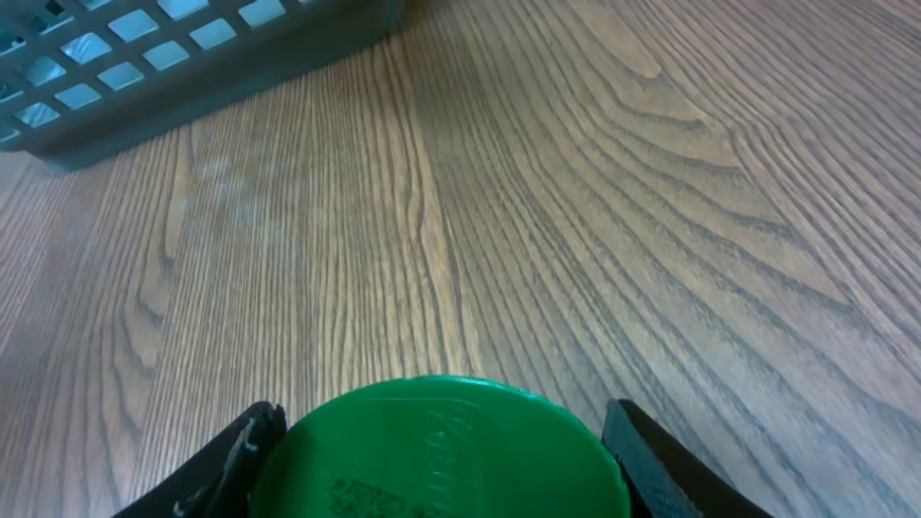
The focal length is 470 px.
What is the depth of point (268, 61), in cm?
31.7
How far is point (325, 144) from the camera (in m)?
0.28
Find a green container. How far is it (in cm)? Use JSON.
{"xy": [446, 446], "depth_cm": 7.7}
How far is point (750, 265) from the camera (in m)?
0.16
